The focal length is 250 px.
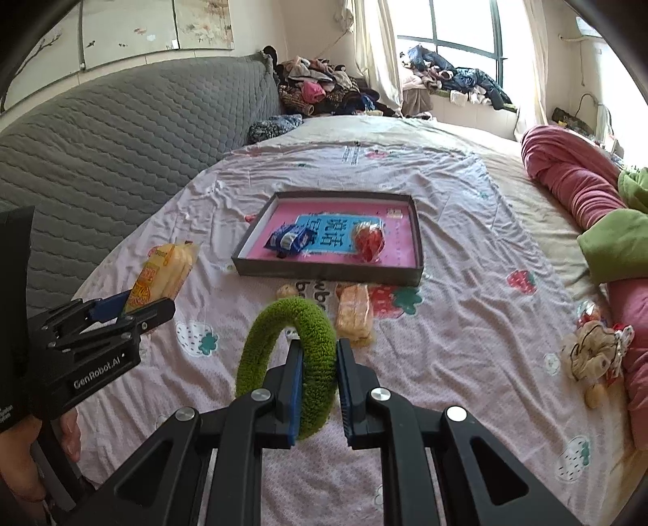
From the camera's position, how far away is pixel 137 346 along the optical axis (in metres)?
0.115

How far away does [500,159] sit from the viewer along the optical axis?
753 millimetres

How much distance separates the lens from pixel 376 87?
1770 mm

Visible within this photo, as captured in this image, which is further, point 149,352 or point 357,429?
point 149,352

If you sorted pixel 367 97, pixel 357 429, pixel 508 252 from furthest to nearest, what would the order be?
pixel 367 97
pixel 508 252
pixel 357 429

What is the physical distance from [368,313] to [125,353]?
25.5 cm

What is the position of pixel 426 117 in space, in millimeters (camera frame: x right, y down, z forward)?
(982, -1567, 1817)

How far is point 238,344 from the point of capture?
30.8 cm

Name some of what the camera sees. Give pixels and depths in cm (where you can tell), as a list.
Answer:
- fuzzy green ring (319,367)
- blue snack packet (289,238): 41.3 cm
- small round beige ball (286,290)
- clear-wrapped pale biscuit pack (354,315)
- round red wrapped sweet (368,243): 36.6 cm

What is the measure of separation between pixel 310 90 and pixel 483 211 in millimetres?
1578

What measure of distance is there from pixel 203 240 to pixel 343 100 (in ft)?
5.543

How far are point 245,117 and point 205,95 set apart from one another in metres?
0.311

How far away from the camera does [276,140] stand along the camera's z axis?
106.0 centimetres

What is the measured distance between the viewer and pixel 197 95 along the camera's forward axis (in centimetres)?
75.6

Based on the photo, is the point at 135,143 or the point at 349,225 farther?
the point at 135,143

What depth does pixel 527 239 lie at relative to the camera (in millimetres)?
388

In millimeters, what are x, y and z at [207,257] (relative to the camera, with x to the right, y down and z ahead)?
(-223, -49, 445)

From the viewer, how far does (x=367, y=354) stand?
278mm
